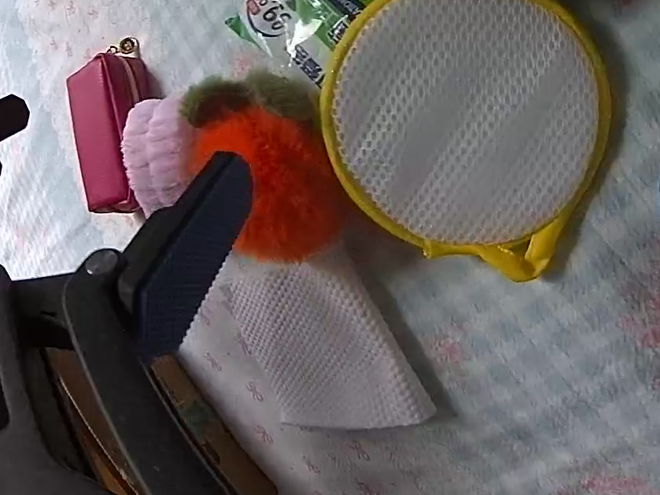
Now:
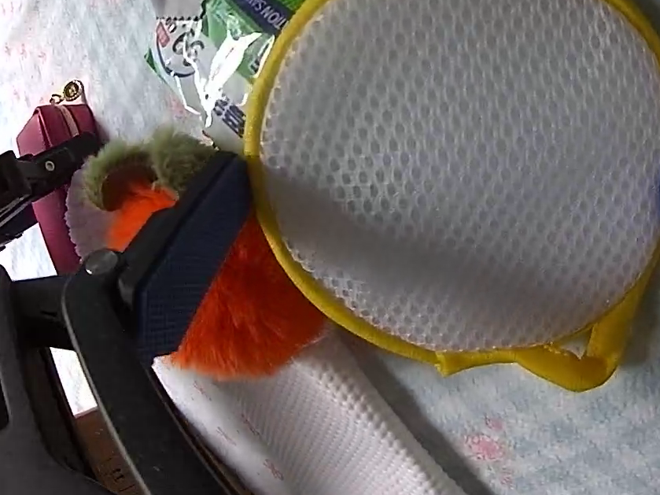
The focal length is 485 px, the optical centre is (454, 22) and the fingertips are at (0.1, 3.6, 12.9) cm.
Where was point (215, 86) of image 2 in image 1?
[293, 45]
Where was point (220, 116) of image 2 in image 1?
[299, 64]
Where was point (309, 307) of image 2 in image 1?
[346, 199]
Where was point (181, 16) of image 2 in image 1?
out of view
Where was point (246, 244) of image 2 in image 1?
[310, 150]
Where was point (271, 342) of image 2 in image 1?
[313, 225]
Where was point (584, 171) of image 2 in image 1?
[534, 126]
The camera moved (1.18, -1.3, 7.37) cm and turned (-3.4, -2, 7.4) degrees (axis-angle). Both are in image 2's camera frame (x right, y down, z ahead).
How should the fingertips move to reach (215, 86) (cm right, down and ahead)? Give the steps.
Match in image 1: (293, 45)
Lens distortion: too large to triangulate
Depth by eye ~ 12.7 cm
Right of the camera ~ -6.9 cm
Down from the camera ~ 1.8 cm
From the fingertips = (right, down, depth) - fingertips = (-6.9, 1.8, 12.7) - (0.1, 3.6, 12.9) = (-7.0, -1.8, -0.2) cm
Between the fingers? no
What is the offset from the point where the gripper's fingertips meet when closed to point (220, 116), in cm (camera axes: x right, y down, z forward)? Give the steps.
Match in image 1: (299, 64)
Lens distortion: too large to triangulate
Depth by eye ~ 12.5 cm
Right of the camera ~ -6.7 cm
Down from the camera ~ 2.7 cm
From the fingertips = (right, down, depth) - fingertips = (-6.7, 2.7, 12.5) - (0.1, 3.6, 12.9) = (-6.8, -0.9, -0.4) cm
Between the fingers? no
